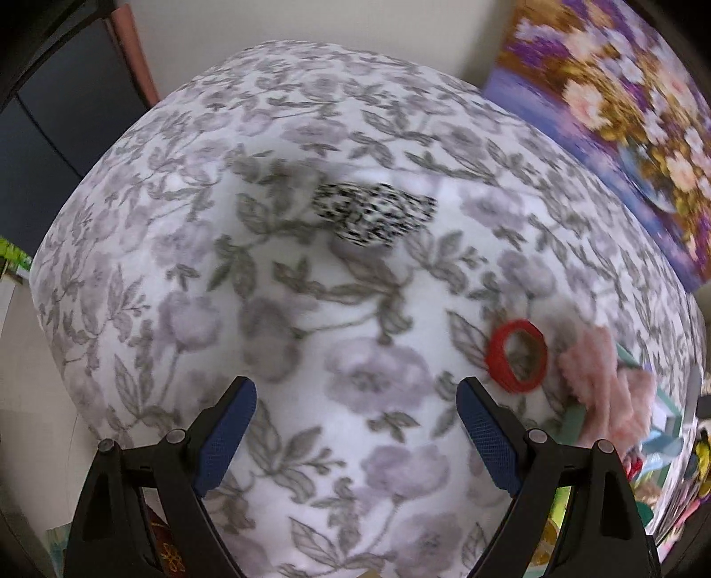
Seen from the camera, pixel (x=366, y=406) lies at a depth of 182 mm.
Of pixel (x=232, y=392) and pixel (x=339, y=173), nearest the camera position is pixel (x=232, y=392).
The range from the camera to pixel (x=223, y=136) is 260 mm.
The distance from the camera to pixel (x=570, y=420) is 162 mm.
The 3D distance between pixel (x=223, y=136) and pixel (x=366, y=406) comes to 334 mm.
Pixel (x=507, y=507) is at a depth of 155 mm.
